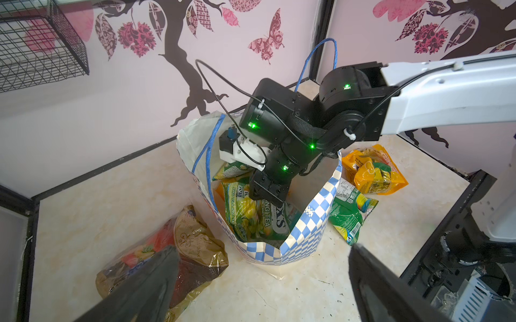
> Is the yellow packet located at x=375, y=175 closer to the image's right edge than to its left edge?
Yes.
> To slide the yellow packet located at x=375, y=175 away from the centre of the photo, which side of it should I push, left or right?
Left.
